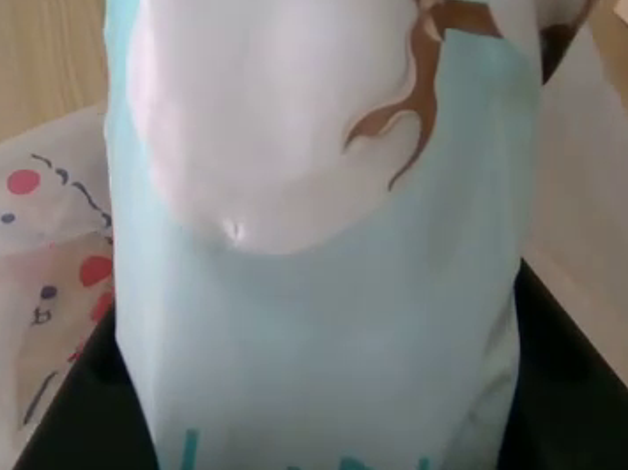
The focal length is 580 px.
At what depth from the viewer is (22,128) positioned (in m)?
0.28

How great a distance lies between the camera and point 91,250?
22.1 cm

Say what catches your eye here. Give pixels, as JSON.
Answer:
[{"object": "pack", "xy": [317, 181]}]

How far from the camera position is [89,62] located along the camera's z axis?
306mm

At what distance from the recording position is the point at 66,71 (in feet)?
0.99

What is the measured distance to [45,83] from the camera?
0.29m

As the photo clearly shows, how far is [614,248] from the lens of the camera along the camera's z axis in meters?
0.27

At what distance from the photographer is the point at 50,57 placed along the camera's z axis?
0.31m

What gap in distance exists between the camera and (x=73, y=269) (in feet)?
0.70
